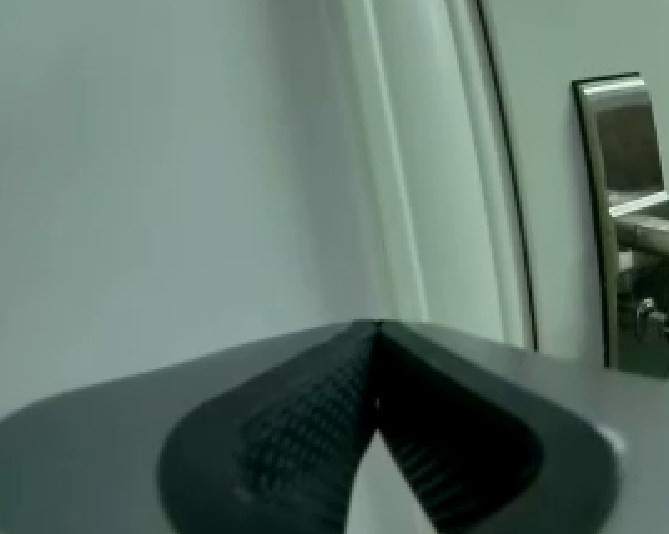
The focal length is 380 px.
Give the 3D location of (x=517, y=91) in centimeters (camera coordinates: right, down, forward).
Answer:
(13.0, -11.8, 22.4)

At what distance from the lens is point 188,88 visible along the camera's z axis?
0.23 meters

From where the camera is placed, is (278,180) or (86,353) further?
(86,353)

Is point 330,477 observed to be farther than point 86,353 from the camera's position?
No

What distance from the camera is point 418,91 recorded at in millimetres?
216

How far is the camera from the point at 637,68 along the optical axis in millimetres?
215

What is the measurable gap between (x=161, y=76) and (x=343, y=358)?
9.12 inches

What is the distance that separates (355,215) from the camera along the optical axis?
0.824 feet

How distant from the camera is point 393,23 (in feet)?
0.66

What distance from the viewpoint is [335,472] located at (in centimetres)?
10.6

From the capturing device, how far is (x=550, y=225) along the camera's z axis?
25.2 centimetres

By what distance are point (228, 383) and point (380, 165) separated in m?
0.17

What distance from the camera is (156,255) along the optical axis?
0.858ft

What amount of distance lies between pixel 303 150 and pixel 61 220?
19.1 centimetres

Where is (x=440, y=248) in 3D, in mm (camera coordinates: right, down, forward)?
(69, -10, 243)

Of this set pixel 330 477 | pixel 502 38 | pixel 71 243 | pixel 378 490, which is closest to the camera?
pixel 330 477

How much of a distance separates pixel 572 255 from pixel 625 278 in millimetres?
51

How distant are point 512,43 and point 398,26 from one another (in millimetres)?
89

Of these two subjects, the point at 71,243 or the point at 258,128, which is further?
the point at 71,243

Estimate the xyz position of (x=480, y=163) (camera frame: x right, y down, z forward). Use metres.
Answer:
(0.101, -0.068, 0.241)

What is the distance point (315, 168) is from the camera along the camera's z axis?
24.3 cm

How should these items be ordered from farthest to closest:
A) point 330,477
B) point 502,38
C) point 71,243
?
point 71,243 → point 502,38 → point 330,477

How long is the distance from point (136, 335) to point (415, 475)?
0.24 m
